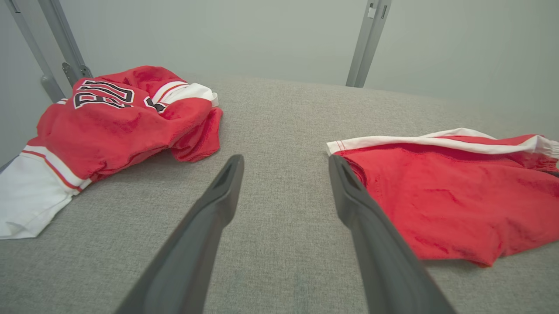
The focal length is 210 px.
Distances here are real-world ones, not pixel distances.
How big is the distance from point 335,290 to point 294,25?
61.4 cm

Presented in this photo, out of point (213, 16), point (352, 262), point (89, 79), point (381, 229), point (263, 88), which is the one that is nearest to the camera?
point (381, 229)

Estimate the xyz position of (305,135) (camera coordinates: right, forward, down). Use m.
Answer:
(0.034, 0.276, -0.020)

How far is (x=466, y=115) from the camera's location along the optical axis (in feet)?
1.180

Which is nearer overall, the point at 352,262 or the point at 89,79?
the point at 352,262

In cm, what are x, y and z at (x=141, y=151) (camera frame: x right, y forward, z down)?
(-12.0, 18.4, 0.0)

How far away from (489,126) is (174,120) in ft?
1.520

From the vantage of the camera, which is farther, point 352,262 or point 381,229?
point 352,262

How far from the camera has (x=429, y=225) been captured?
0.577ft

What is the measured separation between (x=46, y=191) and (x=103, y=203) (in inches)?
2.16

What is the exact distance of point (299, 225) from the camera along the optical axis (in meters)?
0.187

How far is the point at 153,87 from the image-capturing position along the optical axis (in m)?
0.292

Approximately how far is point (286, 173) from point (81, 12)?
2.524 ft

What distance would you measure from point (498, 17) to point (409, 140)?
669 mm

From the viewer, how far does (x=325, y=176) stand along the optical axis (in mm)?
227

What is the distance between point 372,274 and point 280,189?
0.493 ft

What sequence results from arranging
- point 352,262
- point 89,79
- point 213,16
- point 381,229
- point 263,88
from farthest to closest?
1. point 213,16
2. point 263,88
3. point 89,79
4. point 352,262
5. point 381,229

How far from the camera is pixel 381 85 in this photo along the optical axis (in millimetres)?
698

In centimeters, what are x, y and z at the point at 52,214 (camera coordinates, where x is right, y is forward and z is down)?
(-19.5, 17.3, 5.5)

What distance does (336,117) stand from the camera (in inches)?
12.41

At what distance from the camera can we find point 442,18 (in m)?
0.558

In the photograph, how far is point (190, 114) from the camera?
206 mm

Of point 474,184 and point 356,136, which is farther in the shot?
point 356,136
